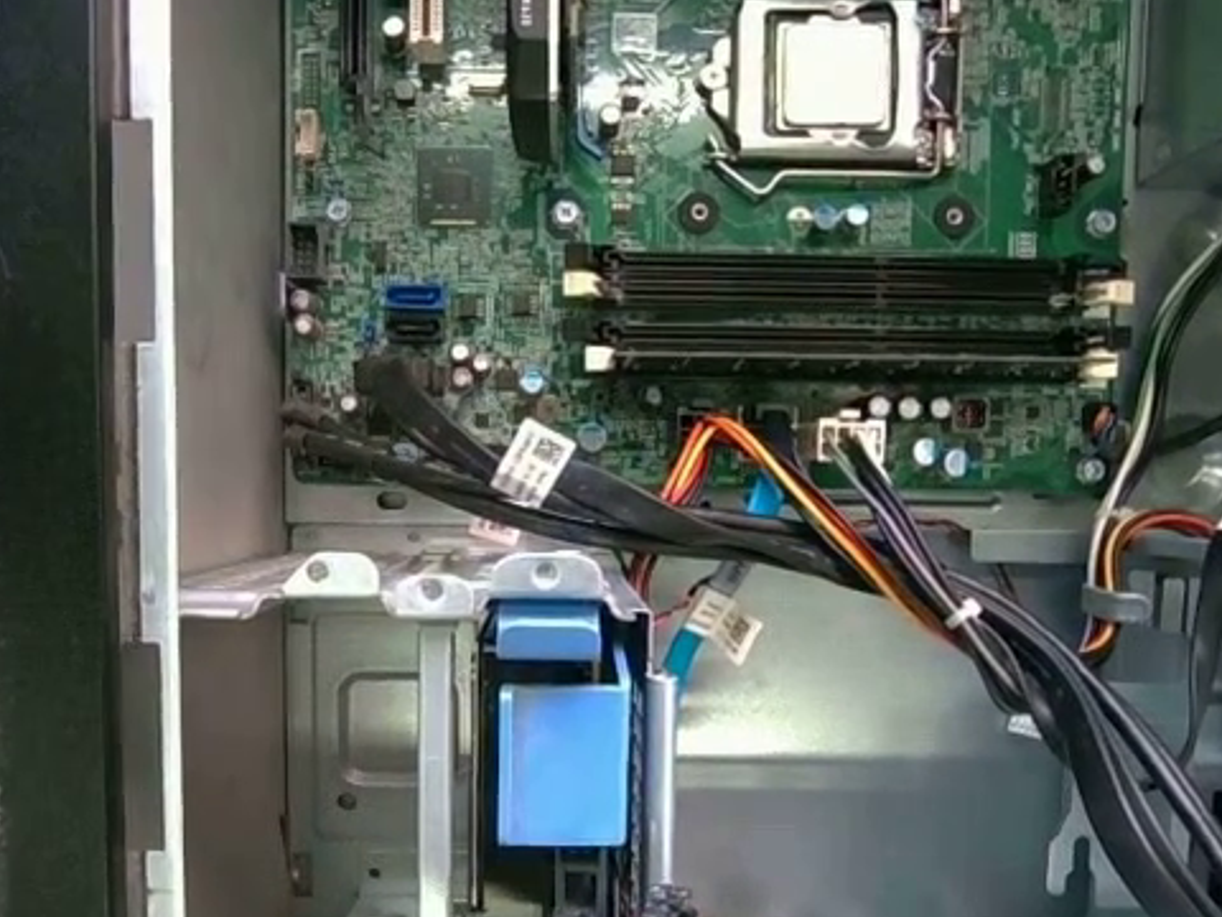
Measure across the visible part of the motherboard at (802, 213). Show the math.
Physical size ≈ 24.4 cm
Opposite edges: (287, 210), (1122, 216)
Size in pixels = √((1122 - 287)² + (216 - 210)²) = 835 px
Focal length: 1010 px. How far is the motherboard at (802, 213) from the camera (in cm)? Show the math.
Distance = focal length × physical size / size in pixels = 1010 × 24.4 / 835 = 29.5 cm
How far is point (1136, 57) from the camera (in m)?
0.296
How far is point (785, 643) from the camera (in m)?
0.320
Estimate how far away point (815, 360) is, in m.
0.279
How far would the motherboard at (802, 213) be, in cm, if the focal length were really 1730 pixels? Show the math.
Distance = focal length × physical size / size in pixels = 1730 × 24.4 / 835 = 50.6 cm
